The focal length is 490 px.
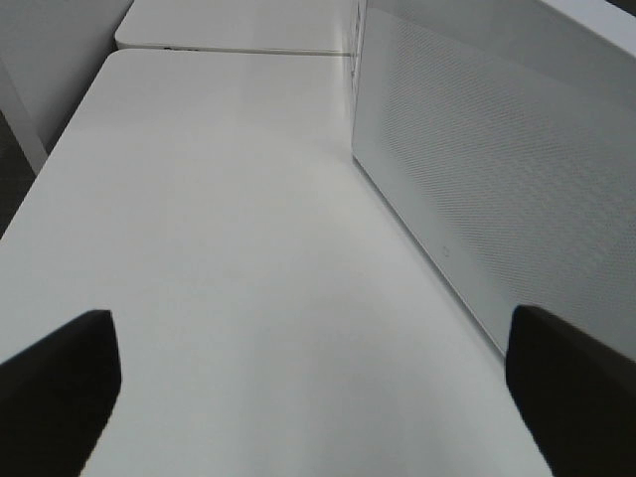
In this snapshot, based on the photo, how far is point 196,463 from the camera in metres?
0.282

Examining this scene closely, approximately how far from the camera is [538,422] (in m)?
0.109

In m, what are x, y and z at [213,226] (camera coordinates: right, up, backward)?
(-0.084, -0.007, -0.399)

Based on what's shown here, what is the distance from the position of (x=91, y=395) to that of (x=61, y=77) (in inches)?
20.65

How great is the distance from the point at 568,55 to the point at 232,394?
0.855 ft

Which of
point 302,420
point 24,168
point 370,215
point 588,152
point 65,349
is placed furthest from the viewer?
point 24,168

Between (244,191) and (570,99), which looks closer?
(570,99)

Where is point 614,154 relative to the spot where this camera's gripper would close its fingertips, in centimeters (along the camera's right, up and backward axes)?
(12.3, 5.8, -8.4)

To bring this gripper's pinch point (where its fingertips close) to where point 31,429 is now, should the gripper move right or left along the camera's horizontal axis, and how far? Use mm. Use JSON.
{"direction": "left", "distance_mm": 49}

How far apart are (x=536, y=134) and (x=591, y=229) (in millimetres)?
53

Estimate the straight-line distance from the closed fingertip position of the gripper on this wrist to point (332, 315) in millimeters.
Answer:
219

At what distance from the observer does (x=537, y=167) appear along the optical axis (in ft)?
0.815

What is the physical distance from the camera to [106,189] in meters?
0.429

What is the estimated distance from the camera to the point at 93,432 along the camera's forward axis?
10.8cm

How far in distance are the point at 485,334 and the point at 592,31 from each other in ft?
0.677

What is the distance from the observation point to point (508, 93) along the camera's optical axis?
0.845ft

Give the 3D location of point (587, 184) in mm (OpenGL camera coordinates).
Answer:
(121, 15, -221)

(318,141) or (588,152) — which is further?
(318,141)

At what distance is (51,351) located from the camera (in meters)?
0.095

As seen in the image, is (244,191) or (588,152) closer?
(588,152)

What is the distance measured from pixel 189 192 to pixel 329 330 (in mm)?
180

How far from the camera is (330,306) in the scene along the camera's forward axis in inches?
13.45

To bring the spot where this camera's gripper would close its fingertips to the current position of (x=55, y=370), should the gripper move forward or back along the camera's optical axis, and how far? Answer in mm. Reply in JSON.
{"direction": "back", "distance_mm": 28}

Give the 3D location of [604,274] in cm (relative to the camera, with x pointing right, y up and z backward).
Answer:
(13.1, -2.6, -22.5)

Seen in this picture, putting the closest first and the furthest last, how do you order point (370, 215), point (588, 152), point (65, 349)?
point (65, 349)
point (588, 152)
point (370, 215)

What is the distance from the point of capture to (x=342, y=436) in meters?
0.287

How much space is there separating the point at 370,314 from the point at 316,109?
25.0cm
